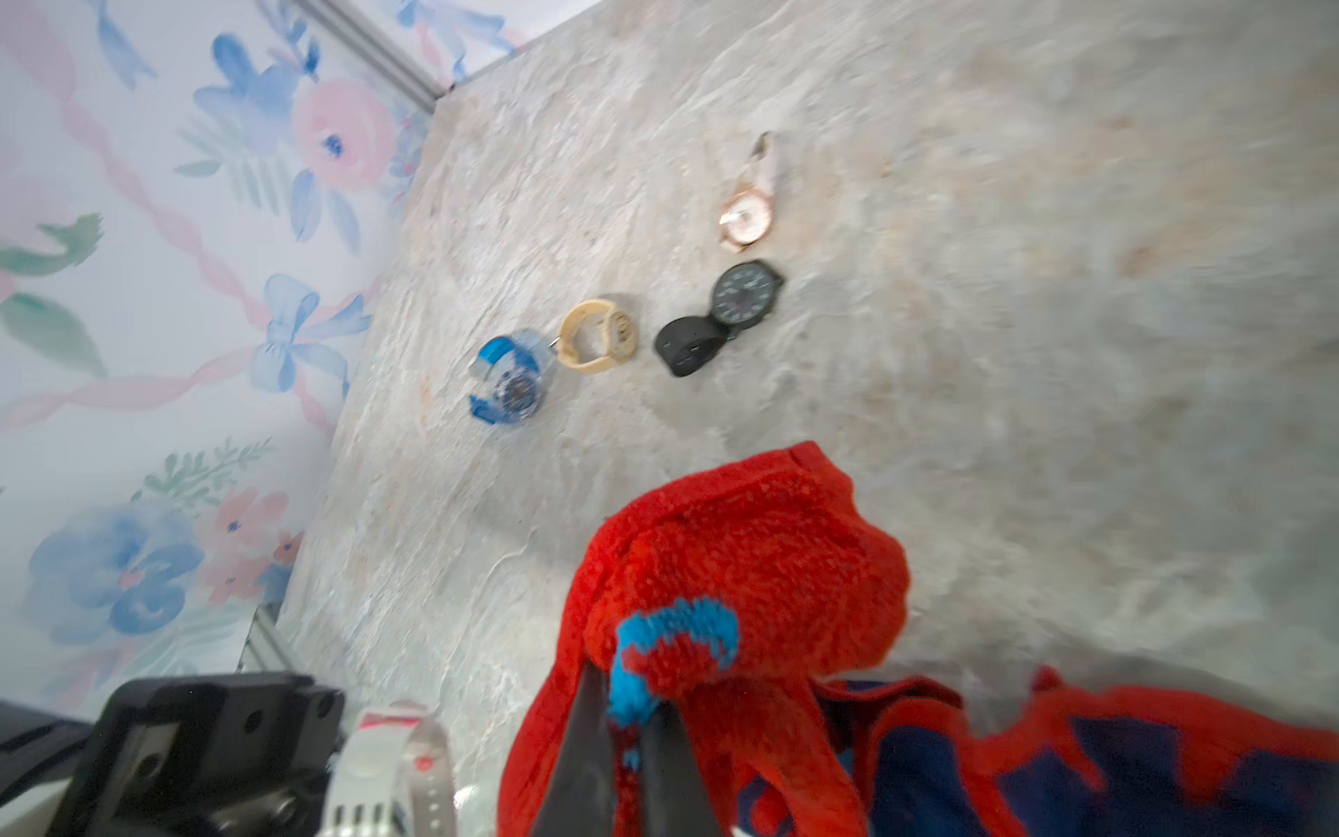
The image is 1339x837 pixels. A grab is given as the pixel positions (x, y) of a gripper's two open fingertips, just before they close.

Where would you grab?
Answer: [[695, 307], [731, 359]]

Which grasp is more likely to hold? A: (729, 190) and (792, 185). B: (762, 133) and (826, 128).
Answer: A

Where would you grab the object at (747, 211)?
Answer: [[706, 254], [807, 150]]

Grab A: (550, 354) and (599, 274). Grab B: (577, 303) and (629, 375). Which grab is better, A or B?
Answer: B

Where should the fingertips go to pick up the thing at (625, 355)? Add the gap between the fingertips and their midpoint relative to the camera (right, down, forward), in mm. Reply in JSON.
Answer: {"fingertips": [[575, 386], [620, 294]], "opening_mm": 74, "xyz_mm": [-32, -55, 355]}

